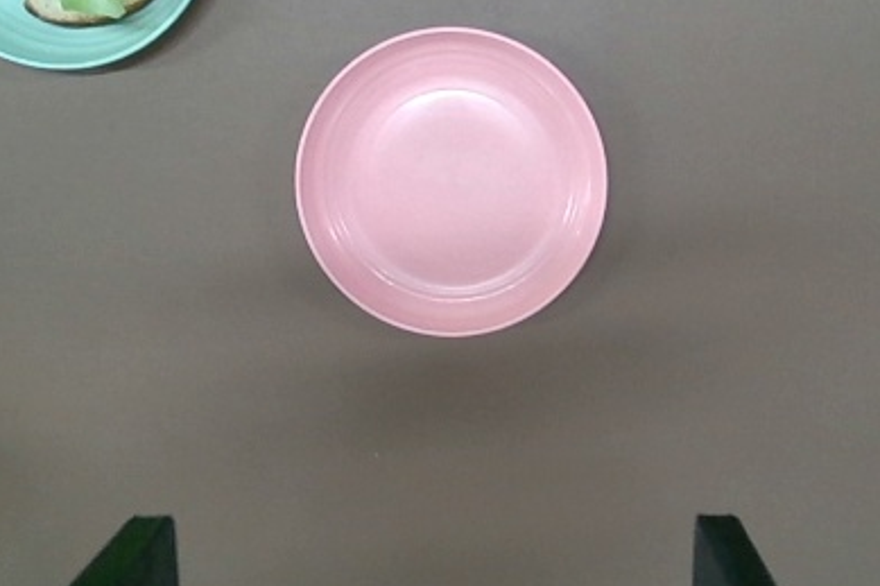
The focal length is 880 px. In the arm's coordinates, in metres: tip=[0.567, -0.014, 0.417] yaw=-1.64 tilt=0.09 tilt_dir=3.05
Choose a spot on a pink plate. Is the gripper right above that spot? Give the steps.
Pink plate: at (453, 161)
Spot straight below the gripper: (479, 185)
Gap right in the image: about -0.016 m
Gap up in the image: about 0.017 m
Image right, in the arm's axes = (cos(yaw), sin(yaw)) = (cos(-1.64), sin(-1.64)) = (-0.069, -0.998)
Image up, in the arm's axes = (-sin(yaw), cos(yaw)) = (0.998, -0.069)
Move = gap right * image right + gap up * image up = -0.016 * (-0.069, -0.998) + 0.017 * (0.998, -0.069) = (0.018, 0.015) m
Target = tip + move = (0.567, -0.014) + (0.018, 0.015) = (0.585, 0.001) m
Distance to move = sqrt(0.018^2 + 0.015^2) = 0.023 m
Lined up (within 0.02 m)? 0.023 >= 0.02, so no
